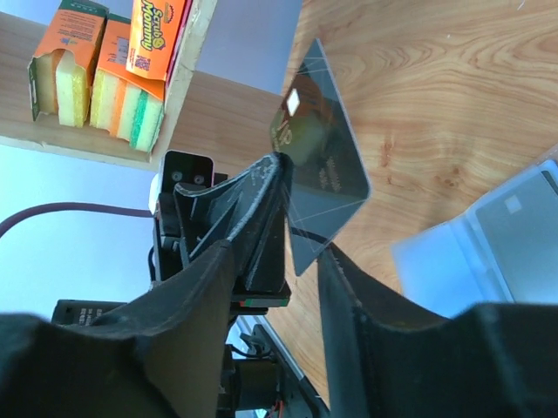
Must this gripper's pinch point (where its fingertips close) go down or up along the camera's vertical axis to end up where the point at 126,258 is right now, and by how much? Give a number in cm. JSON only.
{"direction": "down", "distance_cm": 7.4}

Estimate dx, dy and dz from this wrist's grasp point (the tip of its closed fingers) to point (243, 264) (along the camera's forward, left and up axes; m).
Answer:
(0.042, 0.010, -0.011)

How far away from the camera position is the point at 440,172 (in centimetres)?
32.2

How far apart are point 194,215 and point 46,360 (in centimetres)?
20.5

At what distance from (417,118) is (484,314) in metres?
0.354

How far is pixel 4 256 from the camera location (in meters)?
0.604

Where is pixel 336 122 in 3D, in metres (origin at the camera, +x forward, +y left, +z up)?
(0.128, -0.020, 0.030)

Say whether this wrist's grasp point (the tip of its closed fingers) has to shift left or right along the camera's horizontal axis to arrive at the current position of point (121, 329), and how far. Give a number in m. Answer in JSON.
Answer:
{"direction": "left", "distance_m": 0.019}

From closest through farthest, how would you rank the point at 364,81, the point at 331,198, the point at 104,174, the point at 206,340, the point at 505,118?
1. the point at 206,340
2. the point at 331,198
3. the point at 505,118
4. the point at 364,81
5. the point at 104,174

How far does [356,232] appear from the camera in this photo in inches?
16.26

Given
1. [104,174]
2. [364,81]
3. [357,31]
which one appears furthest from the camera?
[104,174]

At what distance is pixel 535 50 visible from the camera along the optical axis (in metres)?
0.261

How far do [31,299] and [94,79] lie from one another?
463mm

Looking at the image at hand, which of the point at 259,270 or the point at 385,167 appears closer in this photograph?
the point at 259,270

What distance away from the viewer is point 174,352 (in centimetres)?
6.6

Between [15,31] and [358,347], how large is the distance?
0.542 metres

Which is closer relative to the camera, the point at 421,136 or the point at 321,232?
the point at 321,232

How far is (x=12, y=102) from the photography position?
0.381 m

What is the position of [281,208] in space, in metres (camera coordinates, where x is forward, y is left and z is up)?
(0.180, -0.001, 0.000)

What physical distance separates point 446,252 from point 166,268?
8.21 inches

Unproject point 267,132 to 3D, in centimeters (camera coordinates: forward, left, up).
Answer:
(54.3, 1.7, 11.1)

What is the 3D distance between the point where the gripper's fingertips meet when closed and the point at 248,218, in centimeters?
3.3

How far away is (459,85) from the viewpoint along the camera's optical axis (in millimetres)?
318

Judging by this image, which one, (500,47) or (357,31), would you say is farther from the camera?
(357,31)

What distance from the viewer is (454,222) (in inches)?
11.49

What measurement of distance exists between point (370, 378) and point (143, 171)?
0.655 metres

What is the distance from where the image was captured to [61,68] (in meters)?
0.348
